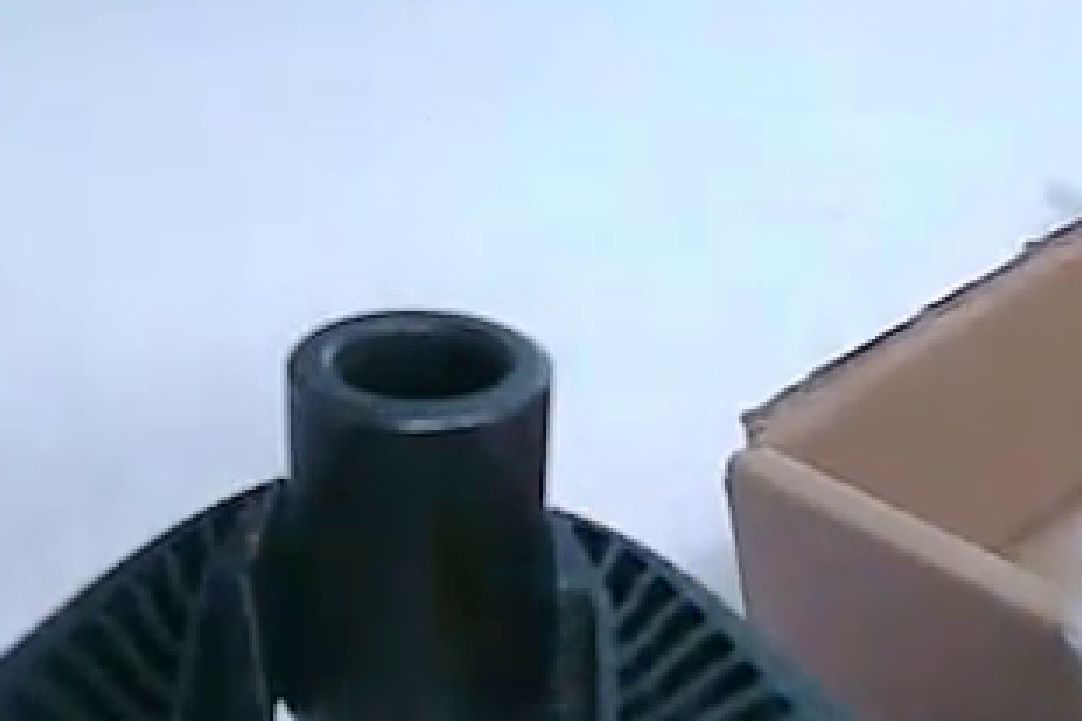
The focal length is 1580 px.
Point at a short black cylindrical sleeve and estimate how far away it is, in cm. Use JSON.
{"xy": [418, 442], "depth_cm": 10.7}
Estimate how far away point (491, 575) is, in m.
0.11
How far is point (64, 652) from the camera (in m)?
0.10
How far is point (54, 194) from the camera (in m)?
0.39
